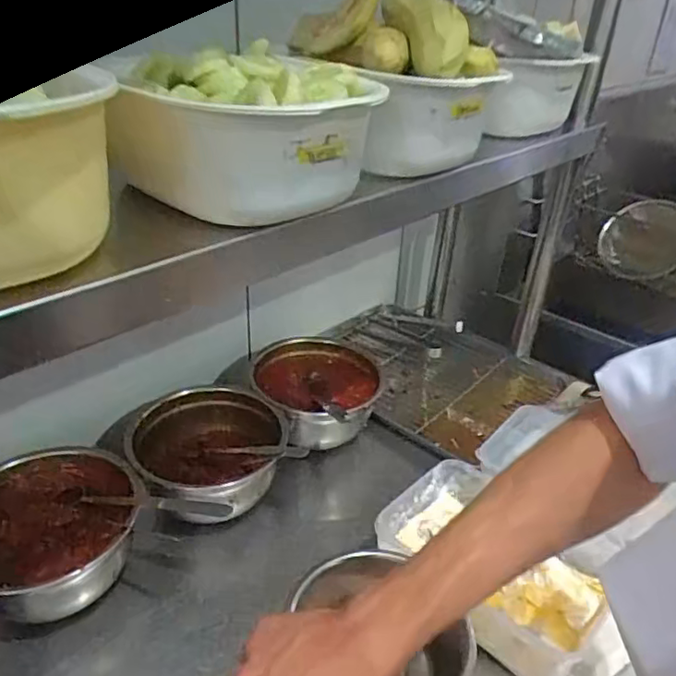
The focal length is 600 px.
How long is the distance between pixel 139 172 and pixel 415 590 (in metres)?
0.352

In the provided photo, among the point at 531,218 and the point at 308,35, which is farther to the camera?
the point at 531,218

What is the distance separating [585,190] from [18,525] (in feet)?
4.159

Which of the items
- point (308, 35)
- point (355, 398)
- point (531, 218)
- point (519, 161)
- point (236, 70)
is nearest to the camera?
point (236, 70)

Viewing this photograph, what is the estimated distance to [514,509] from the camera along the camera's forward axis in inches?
16.08

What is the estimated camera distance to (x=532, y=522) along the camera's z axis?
40.5 cm

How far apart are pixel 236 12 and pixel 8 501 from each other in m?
0.617

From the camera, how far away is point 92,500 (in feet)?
2.150

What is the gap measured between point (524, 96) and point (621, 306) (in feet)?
2.749

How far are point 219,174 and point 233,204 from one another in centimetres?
2.5

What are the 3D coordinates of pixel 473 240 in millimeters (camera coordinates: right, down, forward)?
(271, -195, 1200)

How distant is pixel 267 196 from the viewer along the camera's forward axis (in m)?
0.437

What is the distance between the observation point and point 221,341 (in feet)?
2.910

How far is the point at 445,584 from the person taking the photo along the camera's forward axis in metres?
0.398

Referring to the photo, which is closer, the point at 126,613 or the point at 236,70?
the point at 236,70

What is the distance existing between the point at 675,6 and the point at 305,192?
77.25 inches

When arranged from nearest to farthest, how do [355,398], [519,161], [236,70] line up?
[236,70] → [519,161] → [355,398]

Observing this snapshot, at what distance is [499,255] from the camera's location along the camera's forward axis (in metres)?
1.299

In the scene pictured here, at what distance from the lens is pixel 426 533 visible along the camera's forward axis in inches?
28.62

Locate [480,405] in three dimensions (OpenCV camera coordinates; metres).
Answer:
(0.230, 0.109, 0.966)

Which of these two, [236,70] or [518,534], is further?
[236,70]

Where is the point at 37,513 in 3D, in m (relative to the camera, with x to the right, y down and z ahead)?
(-0.320, 0.188, 0.639)

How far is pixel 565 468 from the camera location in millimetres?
412
